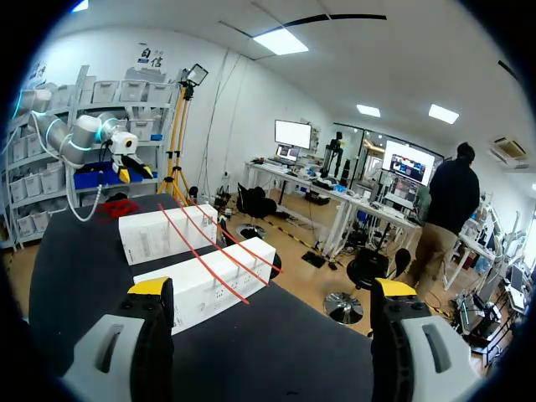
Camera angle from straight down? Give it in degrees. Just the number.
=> 71
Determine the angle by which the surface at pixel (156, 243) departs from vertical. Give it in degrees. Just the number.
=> 1
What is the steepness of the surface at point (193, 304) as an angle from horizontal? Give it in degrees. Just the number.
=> 89
